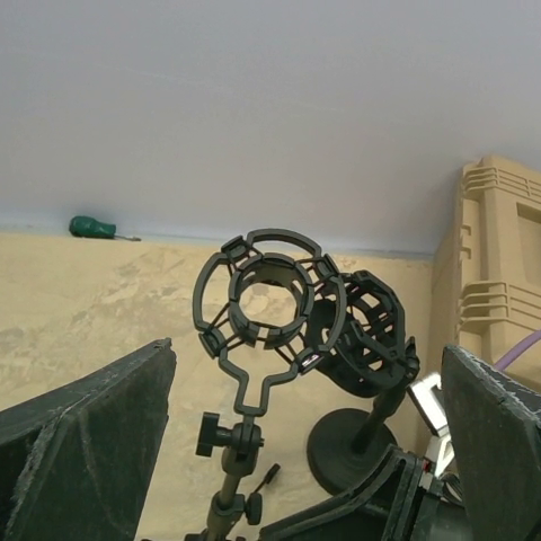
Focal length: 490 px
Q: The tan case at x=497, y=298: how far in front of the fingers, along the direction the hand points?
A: about 229 millimetres
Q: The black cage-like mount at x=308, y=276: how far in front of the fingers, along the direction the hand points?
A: about 115 millimetres
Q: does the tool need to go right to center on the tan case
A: yes
